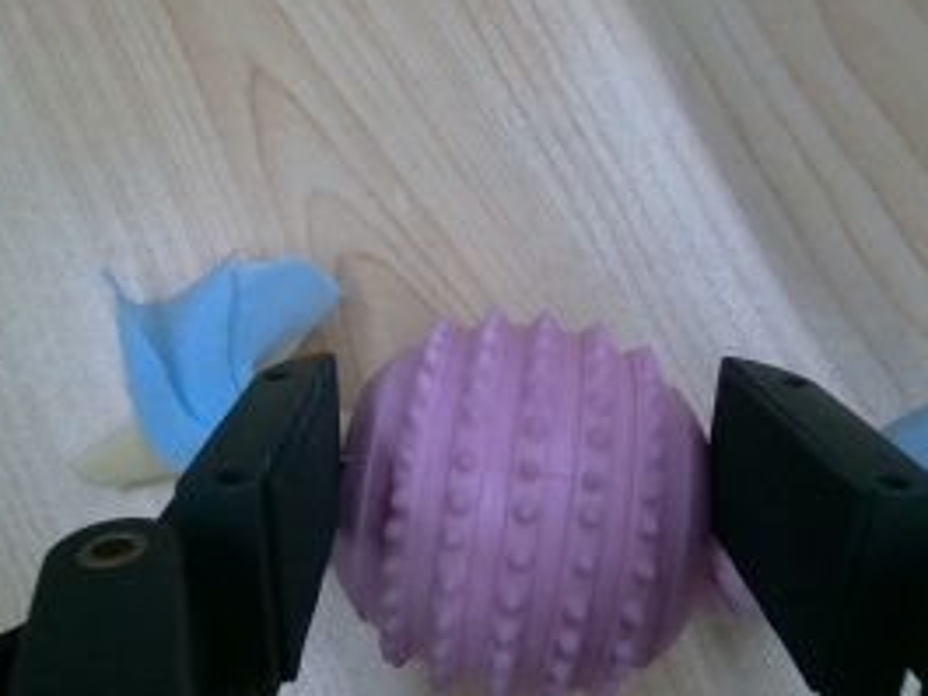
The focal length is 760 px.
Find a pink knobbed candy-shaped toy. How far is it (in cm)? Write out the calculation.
Position in the image: (523, 540)
Edges: (508, 695), (547, 319)
Span in the image = √((547 - 508)² + (695 - 319)²) = 378 px
Real span ≈ 4.7 cm
Distance = focal length · real span / span in the image = 760 · 4.7 / 378 = 9.4 cm
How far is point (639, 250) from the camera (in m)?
0.15
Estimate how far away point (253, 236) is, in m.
0.15
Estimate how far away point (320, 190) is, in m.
0.16
